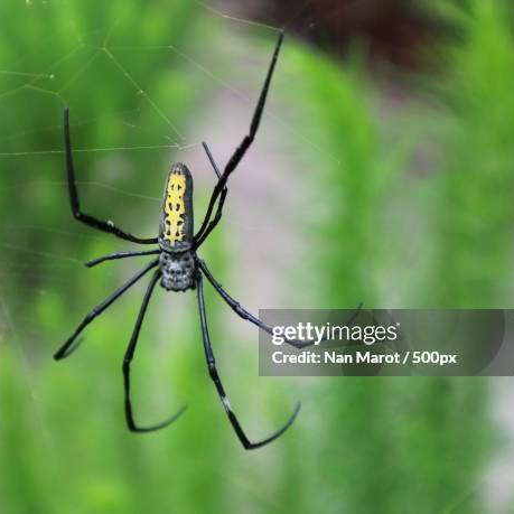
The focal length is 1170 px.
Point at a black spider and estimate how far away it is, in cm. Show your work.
Location: (176, 260)
Endpoints: (159, 428), (280, 35)
Span in the image = √((280 − 159)² + (428 − 35)²) = 411 px
True span ≈ 10.3 cm
Depth = focal length × true span / span in the image = 1170 × 10.3 / 411 = 29.3 cm
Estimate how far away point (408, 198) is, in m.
0.350
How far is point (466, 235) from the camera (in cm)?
32.2
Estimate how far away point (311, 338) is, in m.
0.322
